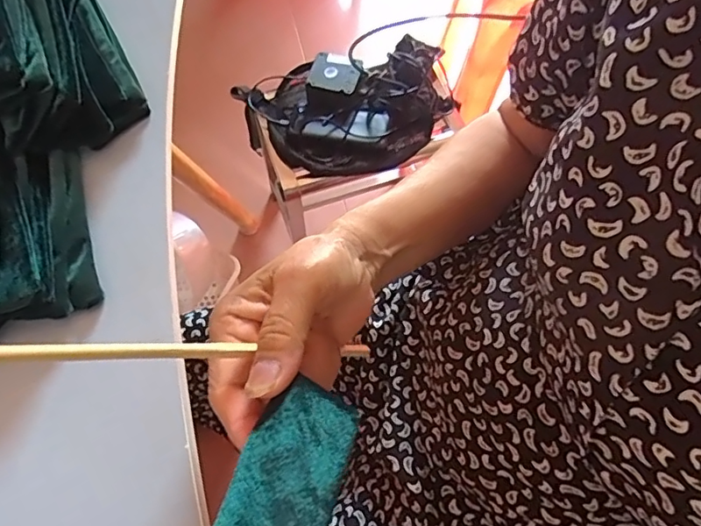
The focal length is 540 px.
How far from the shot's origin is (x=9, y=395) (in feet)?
1.01

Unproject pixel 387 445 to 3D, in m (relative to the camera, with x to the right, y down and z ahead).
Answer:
(0.031, 0.152, 0.453)

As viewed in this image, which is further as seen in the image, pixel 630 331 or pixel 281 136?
pixel 281 136

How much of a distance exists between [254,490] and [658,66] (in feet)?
0.77

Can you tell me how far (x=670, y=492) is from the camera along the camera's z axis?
0.23 m

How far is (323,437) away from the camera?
225mm

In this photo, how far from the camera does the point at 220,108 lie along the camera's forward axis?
4.484 feet

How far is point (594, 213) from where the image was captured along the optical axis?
0.801 feet

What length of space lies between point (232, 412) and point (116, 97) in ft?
0.81

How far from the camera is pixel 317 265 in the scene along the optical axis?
263 mm

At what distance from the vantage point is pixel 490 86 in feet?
2.84

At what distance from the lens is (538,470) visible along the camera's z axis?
13.65 inches

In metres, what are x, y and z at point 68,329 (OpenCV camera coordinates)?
(-0.169, 0.040, 0.320)

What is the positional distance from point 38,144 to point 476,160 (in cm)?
29.6

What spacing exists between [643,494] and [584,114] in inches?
6.88

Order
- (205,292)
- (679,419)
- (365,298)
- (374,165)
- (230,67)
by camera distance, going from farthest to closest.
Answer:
(230,67)
(205,292)
(374,165)
(365,298)
(679,419)

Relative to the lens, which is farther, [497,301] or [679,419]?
[497,301]

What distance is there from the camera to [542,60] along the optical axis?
327 millimetres

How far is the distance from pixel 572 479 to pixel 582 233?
17.0 centimetres

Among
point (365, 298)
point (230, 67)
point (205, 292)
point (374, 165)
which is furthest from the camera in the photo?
point (230, 67)

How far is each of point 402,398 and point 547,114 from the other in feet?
0.83

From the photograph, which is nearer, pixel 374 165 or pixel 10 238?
pixel 10 238

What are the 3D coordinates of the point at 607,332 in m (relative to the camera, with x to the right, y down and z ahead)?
(0.114, 0.031, 0.247)
